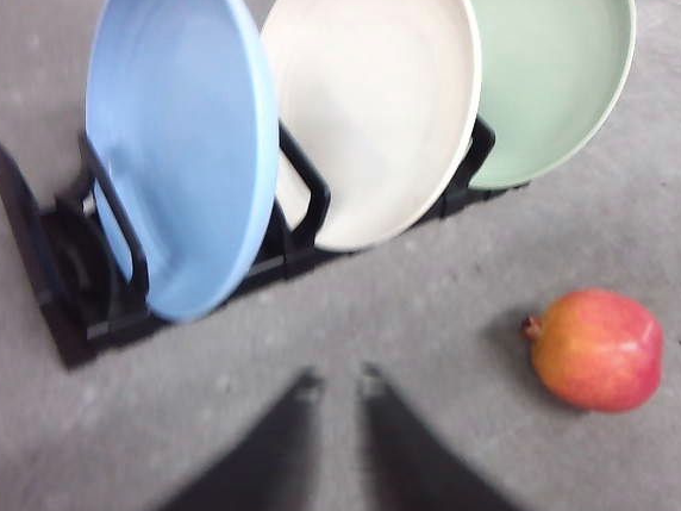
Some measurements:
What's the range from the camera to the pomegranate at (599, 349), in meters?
Roughly 0.33 m from the viewpoint.
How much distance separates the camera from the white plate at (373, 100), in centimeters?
About 38 cm from the camera.
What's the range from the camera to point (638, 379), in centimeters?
It's roughly 33 cm from the lens.
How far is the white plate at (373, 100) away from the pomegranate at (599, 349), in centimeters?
approx 22 cm
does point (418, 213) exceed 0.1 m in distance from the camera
Yep.
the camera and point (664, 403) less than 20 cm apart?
Nope.
